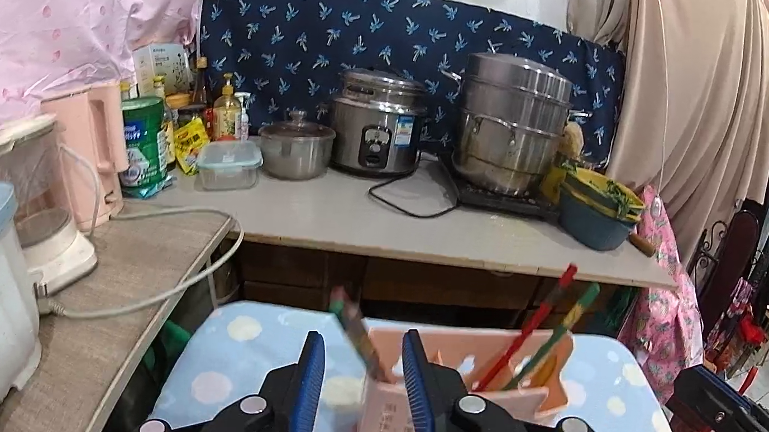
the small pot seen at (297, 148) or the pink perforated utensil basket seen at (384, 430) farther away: The small pot
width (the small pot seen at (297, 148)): 17.2 centimeters
